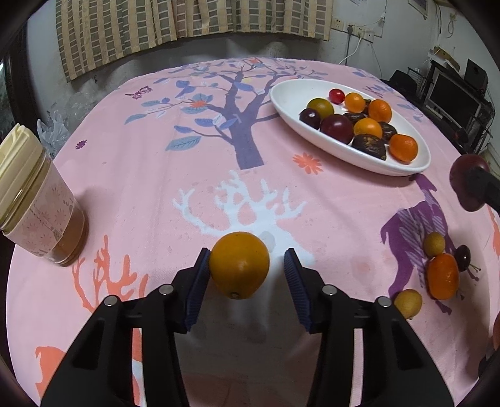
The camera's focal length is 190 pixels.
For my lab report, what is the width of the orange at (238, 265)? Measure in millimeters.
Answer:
36
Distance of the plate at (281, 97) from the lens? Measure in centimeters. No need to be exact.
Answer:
25
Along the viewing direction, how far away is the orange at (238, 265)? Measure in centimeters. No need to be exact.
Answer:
10
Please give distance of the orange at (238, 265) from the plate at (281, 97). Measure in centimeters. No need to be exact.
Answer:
25
